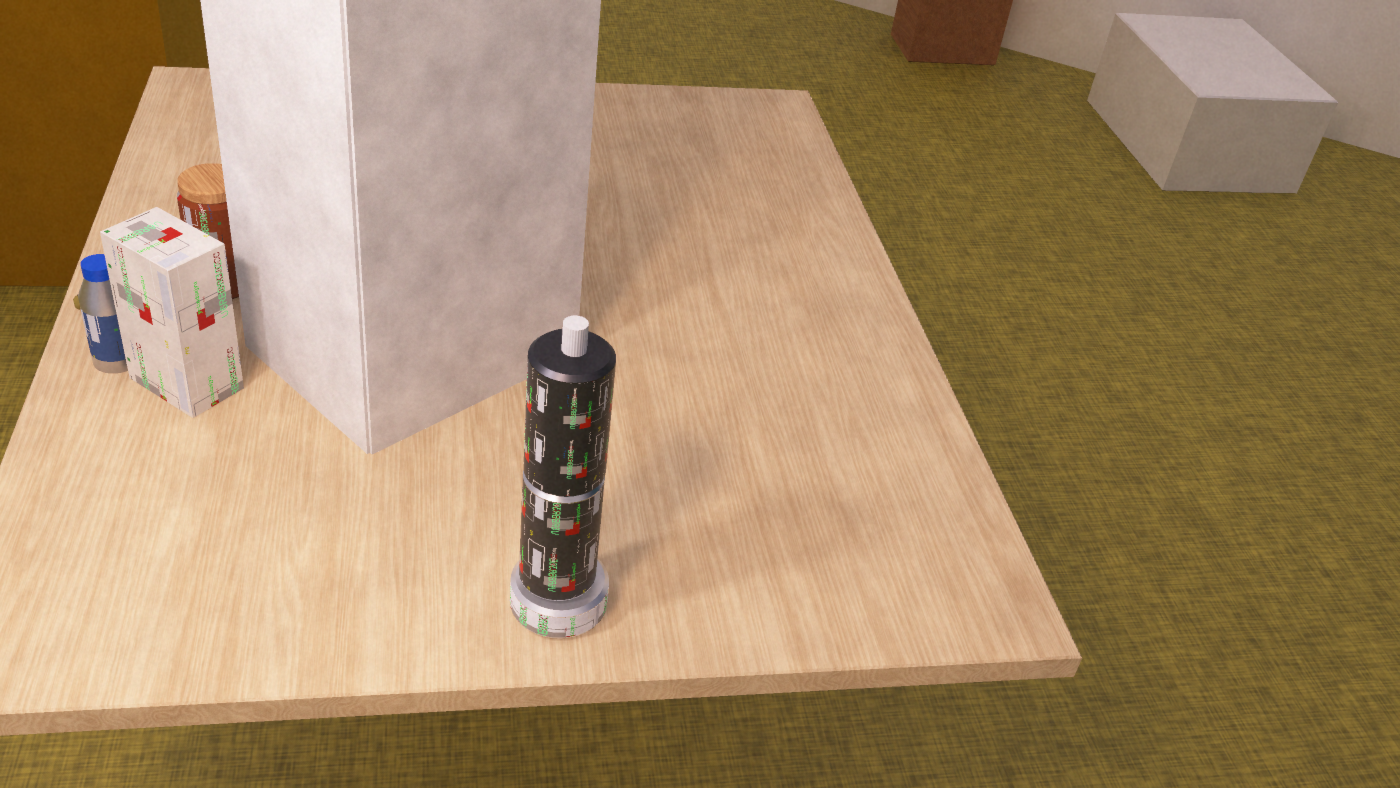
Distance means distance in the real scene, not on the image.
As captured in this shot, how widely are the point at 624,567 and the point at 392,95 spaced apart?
18.07 inches

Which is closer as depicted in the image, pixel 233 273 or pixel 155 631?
pixel 155 631

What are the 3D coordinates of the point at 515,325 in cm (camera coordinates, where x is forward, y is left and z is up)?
(131.9, 18.8, 7.0)

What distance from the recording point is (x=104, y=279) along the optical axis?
1.25 m

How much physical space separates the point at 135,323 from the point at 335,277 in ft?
0.77

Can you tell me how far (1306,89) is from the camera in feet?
10.75

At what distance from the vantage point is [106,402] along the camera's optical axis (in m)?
1.27

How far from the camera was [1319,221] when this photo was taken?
3302 mm

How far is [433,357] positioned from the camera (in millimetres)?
1253

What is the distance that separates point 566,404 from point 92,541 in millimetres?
485

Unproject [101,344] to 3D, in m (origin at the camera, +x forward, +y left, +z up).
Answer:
(1.287, 0.596, 0.049)

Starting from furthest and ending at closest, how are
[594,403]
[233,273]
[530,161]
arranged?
[233,273] > [530,161] > [594,403]

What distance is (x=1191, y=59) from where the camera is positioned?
334.5cm

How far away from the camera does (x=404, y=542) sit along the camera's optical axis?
1.17 m

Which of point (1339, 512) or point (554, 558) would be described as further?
point (1339, 512)

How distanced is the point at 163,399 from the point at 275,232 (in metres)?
0.22

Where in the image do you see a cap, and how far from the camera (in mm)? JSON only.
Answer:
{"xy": [575, 336], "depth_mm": 947}

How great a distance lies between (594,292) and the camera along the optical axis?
1.52 meters
